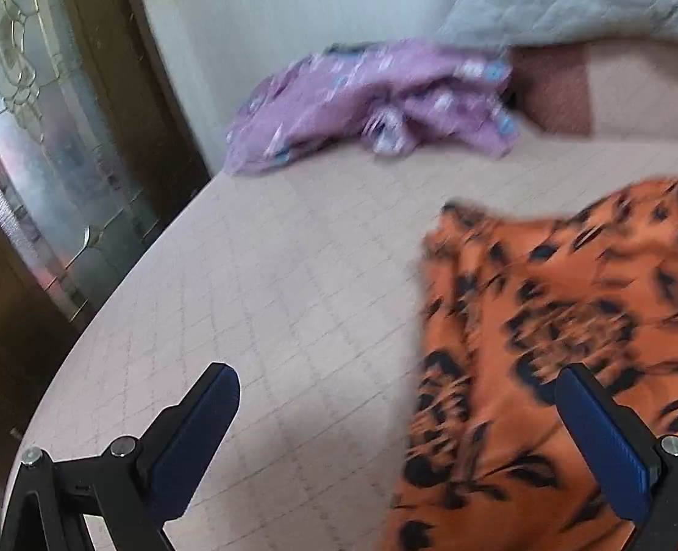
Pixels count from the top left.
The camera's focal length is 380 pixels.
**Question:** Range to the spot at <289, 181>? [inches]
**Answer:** 19.7 in

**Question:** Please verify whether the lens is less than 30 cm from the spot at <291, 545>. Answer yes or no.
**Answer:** yes

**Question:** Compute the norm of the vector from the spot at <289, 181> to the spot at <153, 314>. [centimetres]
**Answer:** 25.2 cm

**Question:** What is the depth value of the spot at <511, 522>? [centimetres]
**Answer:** 9.8 cm

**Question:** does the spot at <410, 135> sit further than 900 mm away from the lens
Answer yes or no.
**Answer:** no

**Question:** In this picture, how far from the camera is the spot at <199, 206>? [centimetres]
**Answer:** 55.7 cm

